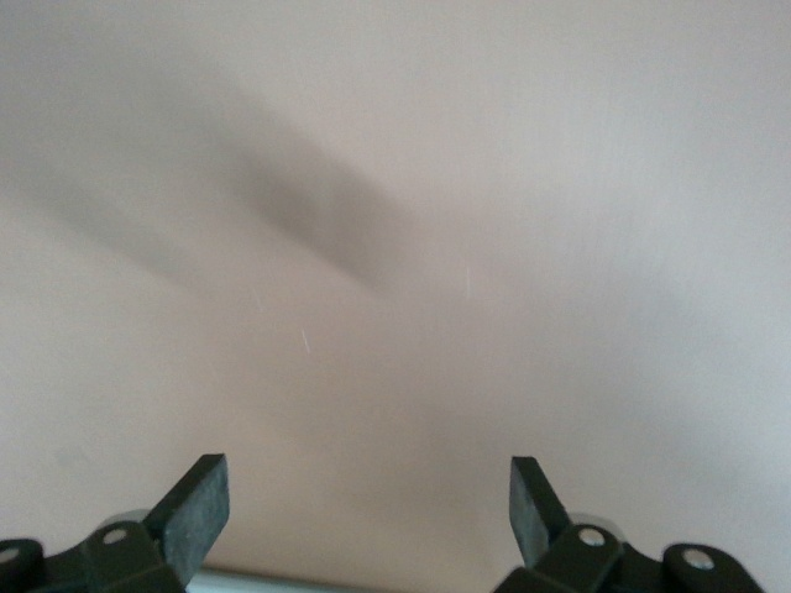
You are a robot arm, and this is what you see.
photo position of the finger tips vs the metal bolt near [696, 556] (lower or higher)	higher
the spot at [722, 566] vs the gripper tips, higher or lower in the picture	lower
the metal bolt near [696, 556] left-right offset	right 3 in
